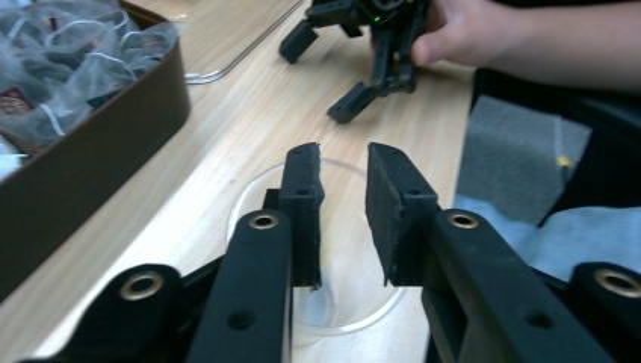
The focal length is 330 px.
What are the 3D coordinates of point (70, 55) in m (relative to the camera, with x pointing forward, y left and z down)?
(0.200, 0.154, -0.078)

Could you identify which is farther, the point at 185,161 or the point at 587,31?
the point at 587,31

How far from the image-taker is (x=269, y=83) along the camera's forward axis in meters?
0.311

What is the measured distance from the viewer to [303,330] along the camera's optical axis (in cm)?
18.5

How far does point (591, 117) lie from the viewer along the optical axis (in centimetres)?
33.2

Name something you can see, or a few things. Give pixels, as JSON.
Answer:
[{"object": "small clear round plastic cup", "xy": [250, 207]}]

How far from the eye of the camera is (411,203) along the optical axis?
0.083 metres

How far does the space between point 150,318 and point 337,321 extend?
159 millimetres

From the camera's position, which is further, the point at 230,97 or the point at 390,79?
the point at 230,97

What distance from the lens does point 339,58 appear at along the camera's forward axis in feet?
1.159

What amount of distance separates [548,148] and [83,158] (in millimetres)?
1550

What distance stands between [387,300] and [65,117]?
0.215 metres

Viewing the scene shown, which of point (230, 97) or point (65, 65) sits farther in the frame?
point (230, 97)

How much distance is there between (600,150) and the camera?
0.341 metres

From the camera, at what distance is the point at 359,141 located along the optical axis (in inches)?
11.29

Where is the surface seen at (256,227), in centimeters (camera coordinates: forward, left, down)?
(7.6, 1.5, 1.1)

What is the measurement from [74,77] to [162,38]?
6.1 centimetres

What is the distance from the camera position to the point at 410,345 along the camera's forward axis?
194mm
